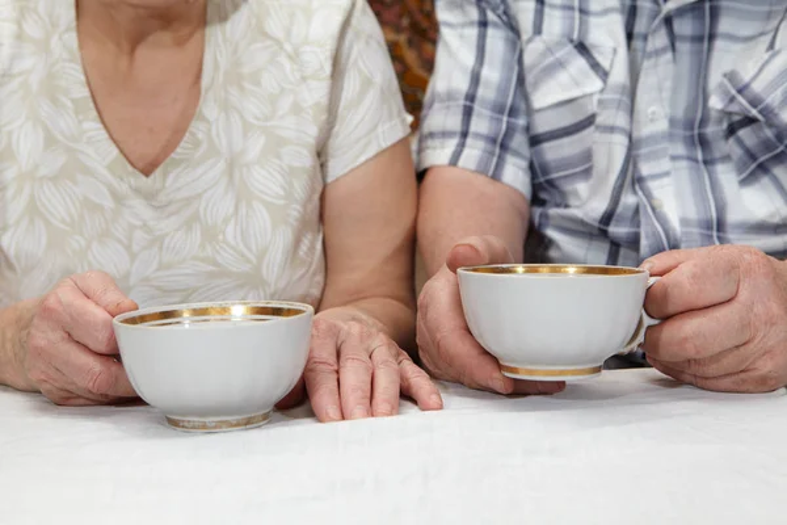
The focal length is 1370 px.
### How much distance separates the camera from the gold rim on cup at (x=211, y=314)?
Roughly 70.9 centimeters.

### Where along the depth axis is the white teacup with gold rim at (x=554, y=316), counting from the camera?
68.5 centimeters from the camera.

### Need to know the nearer one: pixel (x=568, y=303) or pixel (x=272, y=37).
Pixel (x=568, y=303), by the look of it.

### Between the gold rim on cup at (x=211, y=314) and pixel (x=272, y=37), how far is it?
Straight line: 35.3 centimeters.

### How much is the distance from pixel (x=154, y=277) to the shirt pocket at (x=563, y=112)?
roughly 34.0 centimeters

### camera to the shirt pocket at (x=563, y=112) distance pls
It's about 106.3 centimeters away.

